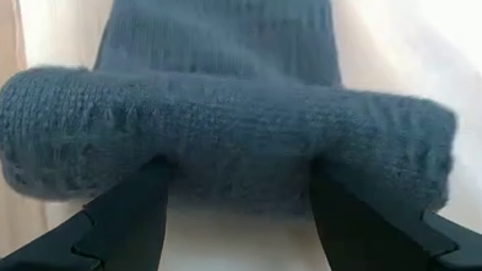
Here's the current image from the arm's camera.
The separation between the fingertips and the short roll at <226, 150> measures 1.0 centimetres.
